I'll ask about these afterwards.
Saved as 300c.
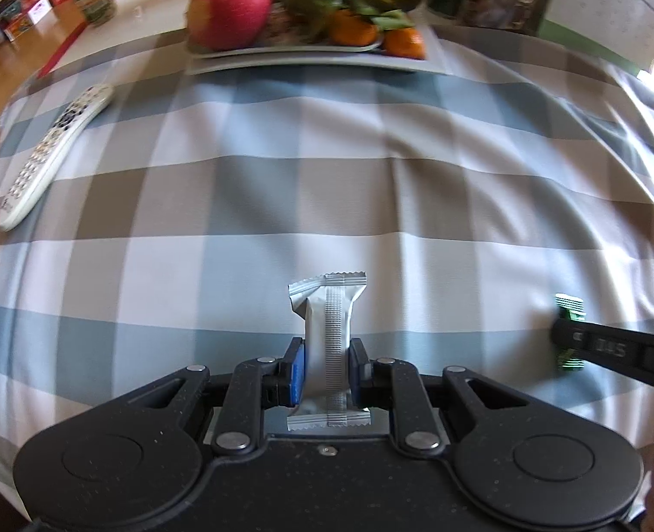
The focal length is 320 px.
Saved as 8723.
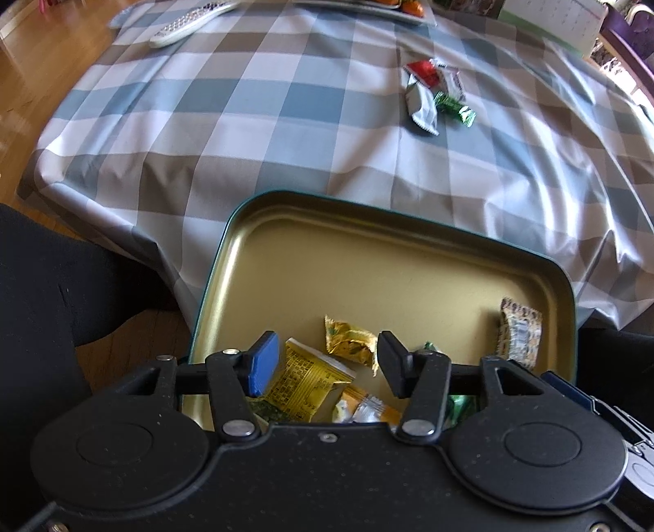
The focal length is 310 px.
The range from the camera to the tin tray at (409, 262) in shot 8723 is 239 mm.
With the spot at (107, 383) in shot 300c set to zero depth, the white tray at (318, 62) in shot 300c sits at 67 mm.
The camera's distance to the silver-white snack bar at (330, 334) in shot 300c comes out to 141 mm.
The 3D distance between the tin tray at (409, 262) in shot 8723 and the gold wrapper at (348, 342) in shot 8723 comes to 85 mm.
